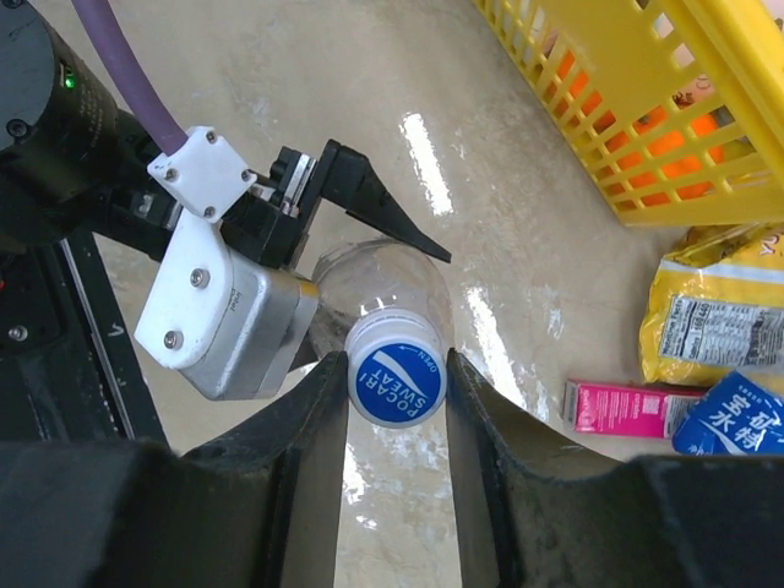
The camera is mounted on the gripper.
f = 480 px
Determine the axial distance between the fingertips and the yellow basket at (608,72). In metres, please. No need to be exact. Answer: Roughly 0.18 m.
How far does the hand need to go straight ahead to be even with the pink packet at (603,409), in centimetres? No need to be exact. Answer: Roughly 9 cm.
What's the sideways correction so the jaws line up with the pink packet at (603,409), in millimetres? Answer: Right by 153 mm.
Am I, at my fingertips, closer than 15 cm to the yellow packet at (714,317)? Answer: No.
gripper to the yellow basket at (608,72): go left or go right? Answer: Right.
